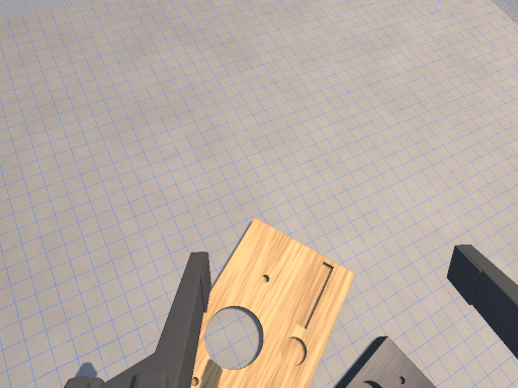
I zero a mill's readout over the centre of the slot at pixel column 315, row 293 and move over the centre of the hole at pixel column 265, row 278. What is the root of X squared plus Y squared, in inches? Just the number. 2.0
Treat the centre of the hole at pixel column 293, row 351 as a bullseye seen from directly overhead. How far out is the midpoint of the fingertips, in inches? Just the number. 1.7
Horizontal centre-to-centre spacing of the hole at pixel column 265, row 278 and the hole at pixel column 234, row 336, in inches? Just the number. 2.4
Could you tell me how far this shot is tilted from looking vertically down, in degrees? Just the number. 26
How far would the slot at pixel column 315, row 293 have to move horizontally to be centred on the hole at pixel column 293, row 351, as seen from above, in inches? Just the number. 2.2
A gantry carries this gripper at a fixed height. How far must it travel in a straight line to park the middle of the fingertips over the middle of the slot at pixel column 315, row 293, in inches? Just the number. 2.5
